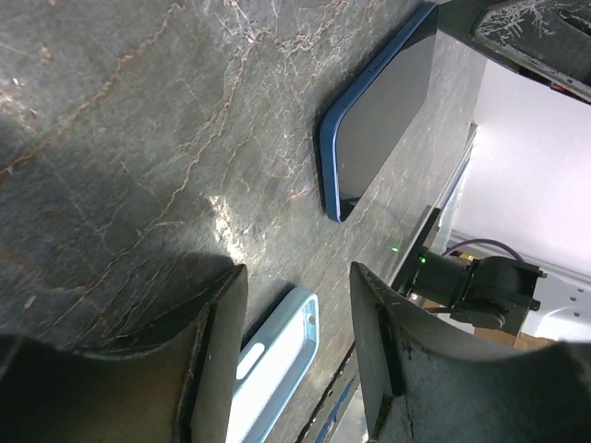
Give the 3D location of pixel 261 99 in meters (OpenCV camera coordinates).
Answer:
(-0.014, -0.043, 0.126)

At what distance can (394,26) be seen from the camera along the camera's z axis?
20.0 centimetres

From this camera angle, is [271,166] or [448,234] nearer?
[271,166]

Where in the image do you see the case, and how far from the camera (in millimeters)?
(277, 369), 220 millimeters

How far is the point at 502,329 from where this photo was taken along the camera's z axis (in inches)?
16.80

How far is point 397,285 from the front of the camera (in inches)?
17.97

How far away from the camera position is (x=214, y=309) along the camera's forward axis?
0.10 metres

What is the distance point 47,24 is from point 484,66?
55.0 centimetres

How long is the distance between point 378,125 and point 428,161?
0.709 feet

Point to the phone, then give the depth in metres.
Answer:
(383, 120), 0.208 metres

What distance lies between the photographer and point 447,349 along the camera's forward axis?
0.06m

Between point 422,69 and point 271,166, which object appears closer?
point 271,166

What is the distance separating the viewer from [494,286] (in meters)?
0.42

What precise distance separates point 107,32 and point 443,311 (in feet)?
1.52

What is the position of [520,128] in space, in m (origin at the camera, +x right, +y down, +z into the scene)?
(0.367, -0.158, 0.601)

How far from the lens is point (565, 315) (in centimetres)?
39.6

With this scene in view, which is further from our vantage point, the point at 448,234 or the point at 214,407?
the point at 448,234

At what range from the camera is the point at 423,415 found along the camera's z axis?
0.210 feet

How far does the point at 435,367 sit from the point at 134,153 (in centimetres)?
8.3
